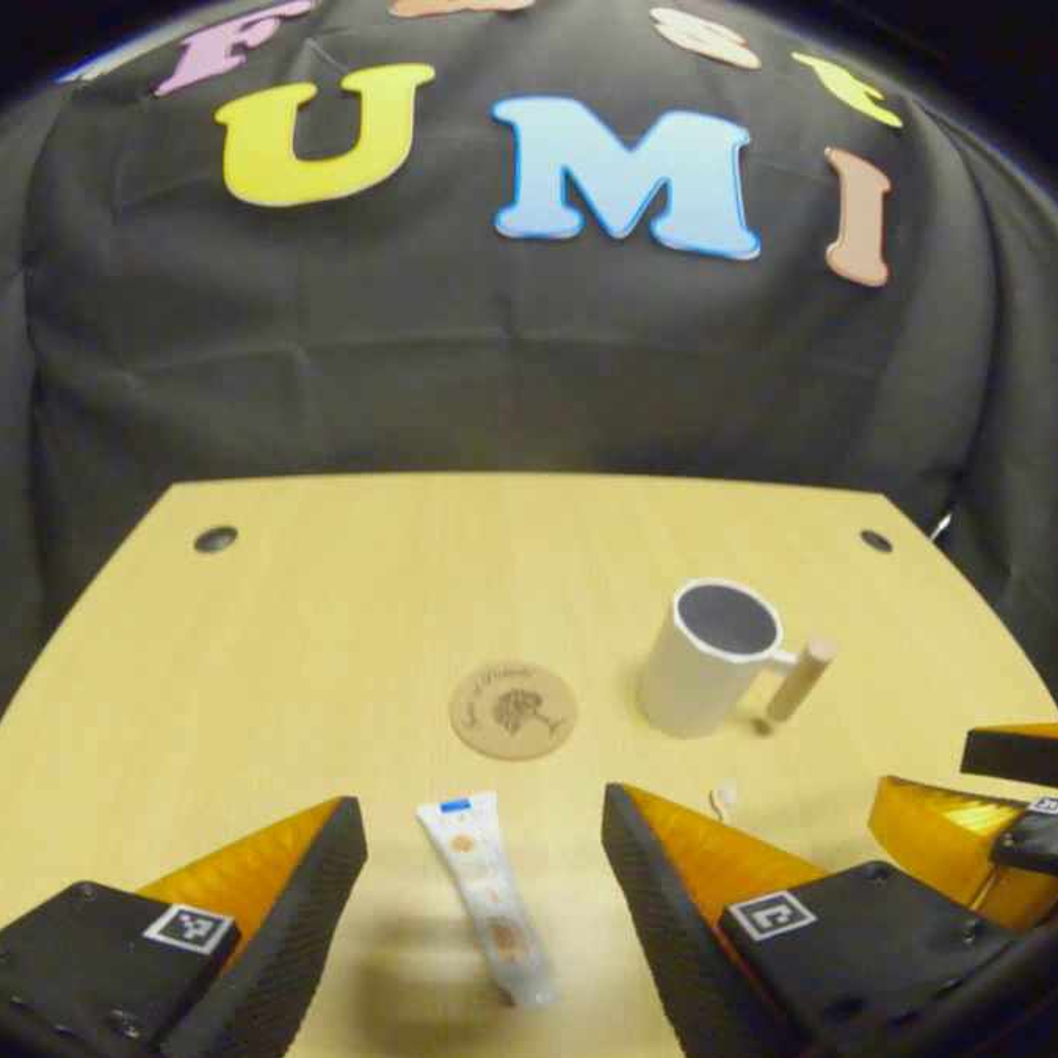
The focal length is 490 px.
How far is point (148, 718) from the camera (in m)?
0.346
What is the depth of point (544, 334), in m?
0.751
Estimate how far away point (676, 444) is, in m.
0.841
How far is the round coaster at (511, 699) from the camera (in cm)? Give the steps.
True size ≈ 10.2 cm
Edge pixels: (450, 710), (576, 710)
Apparent size = 576 − 450 = 126 px
Distance from the camera = focal length × true size / apparent size = 490 × 10.2 / 126 = 39.7 cm
